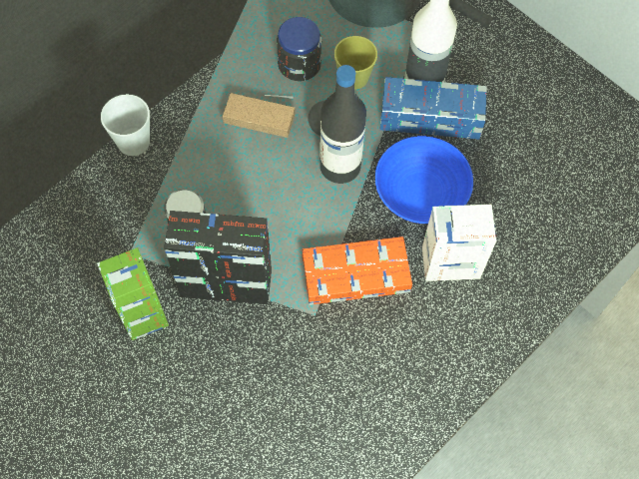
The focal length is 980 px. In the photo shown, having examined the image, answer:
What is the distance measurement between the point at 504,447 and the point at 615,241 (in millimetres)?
880

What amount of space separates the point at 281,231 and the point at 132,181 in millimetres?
291

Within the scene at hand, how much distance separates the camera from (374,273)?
5.510ft

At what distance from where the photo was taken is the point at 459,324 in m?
1.687

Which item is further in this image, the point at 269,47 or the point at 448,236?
the point at 269,47

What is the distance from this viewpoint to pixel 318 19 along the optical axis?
194.1 cm

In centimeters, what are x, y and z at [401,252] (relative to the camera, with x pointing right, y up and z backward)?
(14.2, -2.3, -169.6)

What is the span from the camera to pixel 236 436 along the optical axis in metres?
1.604

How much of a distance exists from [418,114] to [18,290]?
0.772 m

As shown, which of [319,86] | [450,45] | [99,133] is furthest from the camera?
[99,133]

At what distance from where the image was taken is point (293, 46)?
5.887 ft

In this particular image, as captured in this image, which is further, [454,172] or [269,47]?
[269,47]

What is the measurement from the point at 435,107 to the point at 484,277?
0.322 metres

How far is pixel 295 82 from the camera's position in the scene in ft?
6.172

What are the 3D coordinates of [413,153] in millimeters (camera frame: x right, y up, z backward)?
(172, 158, -1797)

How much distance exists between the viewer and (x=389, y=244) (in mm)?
1702

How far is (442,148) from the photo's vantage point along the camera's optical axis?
178.4 centimetres

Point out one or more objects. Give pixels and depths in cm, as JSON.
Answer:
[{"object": "bowl", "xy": [422, 178], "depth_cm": 179.7}]
